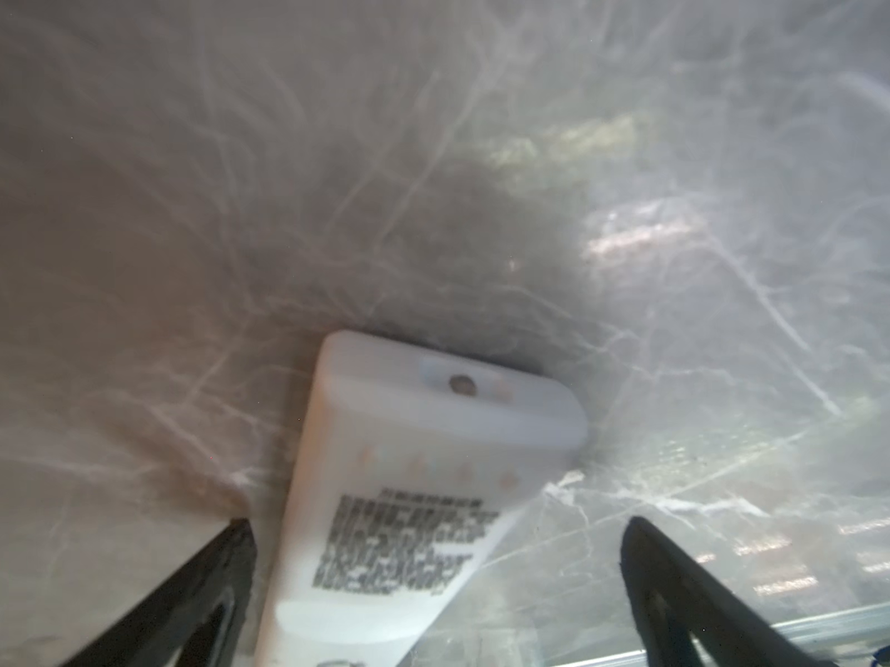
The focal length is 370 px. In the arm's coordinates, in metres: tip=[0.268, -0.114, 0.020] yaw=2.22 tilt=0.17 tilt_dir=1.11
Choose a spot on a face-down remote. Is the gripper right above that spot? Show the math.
Face-down remote: at (428, 427)
Where the gripper would land: (437, 543)
Error right in the image ≈ -0.002 m
Error up in the image ≈ 0.048 m
Image right, in the arm's axes = (cos(yaw), sin(yaw)) = (cos(2.22), sin(2.22)) = (-0.605, 0.797)
Image up, in the arm's axes = (-sin(yaw), cos(yaw)) = (-0.797, -0.605)
Move = error right · image right + error up · image up = -0.002 · (-0.605, 0.797) + 0.048 · (-0.797, -0.605) = (-0.037, -0.031) m
Target = tip + move = (0.268, -0.114) + (-0.037, -0.031) = (0.231, -0.145) m
Length of the move = √((-0.037)² + (-0.031)²) = 0.048 m
Lined up (within 0.02 m)? 0.048 ≥ 0.02, so no
